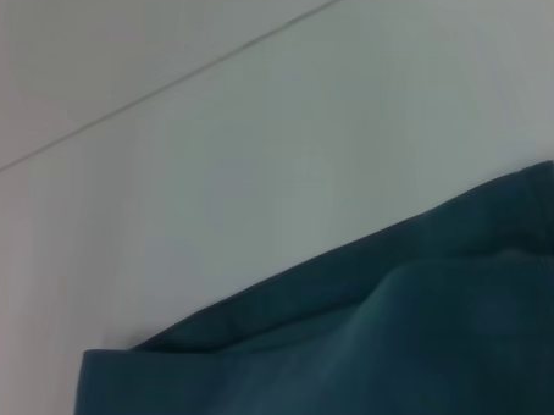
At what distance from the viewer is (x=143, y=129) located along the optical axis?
437 millimetres

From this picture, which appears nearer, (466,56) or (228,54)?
(466,56)

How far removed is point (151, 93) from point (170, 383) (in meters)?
0.183

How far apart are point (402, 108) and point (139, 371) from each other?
0.169m

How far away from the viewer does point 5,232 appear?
1.698ft

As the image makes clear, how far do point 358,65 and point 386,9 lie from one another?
2.8 cm

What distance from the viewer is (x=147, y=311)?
0.388m

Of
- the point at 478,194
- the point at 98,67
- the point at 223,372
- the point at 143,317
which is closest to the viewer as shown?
the point at 478,194

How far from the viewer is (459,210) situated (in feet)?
0.873

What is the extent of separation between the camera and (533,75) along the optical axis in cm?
27.0

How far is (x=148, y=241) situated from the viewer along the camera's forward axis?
40.5 centimetres

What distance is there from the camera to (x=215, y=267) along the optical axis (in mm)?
361

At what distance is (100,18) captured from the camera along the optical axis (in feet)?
1.675

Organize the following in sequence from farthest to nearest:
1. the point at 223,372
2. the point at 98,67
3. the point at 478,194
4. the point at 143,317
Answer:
the point at 98,67 > the point at 143,317 > the point at 223,372 > the point at 478,194

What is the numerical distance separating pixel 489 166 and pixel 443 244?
3.5 cm

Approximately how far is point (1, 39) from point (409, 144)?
1.416 feet

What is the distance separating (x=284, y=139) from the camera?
35.3 centimetres

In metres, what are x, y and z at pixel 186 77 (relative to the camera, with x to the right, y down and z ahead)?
(-0.052, -0.074, 0.423)

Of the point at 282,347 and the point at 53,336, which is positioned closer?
the point at 282,347

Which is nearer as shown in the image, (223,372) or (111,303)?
(223,372)

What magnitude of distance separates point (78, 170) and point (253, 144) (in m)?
0.157

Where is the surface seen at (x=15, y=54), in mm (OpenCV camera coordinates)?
(-204, -120, 587)

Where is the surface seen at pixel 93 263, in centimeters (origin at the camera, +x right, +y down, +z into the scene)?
(-10.6, 3.2, 43.5)
